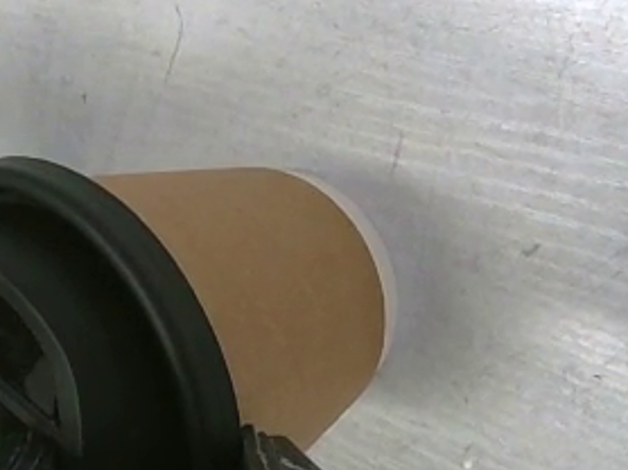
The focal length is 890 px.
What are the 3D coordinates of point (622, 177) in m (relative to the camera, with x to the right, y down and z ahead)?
(0.058, -0.011, 0.185)

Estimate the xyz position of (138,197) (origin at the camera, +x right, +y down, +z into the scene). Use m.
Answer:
(-0.030, -0.006, 0.150)

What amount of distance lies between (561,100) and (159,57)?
0.104 meters

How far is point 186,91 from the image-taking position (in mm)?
235

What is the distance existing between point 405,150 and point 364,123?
0.46 inches

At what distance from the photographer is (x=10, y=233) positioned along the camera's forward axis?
0.451 feet

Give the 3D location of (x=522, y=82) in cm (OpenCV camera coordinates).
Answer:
(4.1, -3.0, 19.1)

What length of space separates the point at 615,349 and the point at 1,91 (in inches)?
7.58

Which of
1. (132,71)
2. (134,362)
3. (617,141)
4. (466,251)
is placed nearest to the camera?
(134,362)

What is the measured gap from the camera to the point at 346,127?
8.39 inches

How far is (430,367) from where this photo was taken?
8.40 inches

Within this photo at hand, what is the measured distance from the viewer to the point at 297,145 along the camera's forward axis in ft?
0.725

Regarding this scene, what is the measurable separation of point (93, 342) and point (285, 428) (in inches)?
1.85

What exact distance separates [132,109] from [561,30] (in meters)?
0.115

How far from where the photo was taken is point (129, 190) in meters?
0.153

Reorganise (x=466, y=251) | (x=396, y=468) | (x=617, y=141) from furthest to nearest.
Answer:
(x=396, y=468), (x=466, y=251), (x=617, y=141)

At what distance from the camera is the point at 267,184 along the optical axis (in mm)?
195

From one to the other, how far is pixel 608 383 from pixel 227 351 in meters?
0.090

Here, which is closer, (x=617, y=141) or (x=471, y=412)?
(x=617, y=141)

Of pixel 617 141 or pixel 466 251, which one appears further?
pixel 466 251

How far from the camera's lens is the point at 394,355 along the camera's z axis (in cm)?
21.8

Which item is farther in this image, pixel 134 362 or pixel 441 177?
pixel 441 177

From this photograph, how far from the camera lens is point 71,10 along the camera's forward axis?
9.90 inches
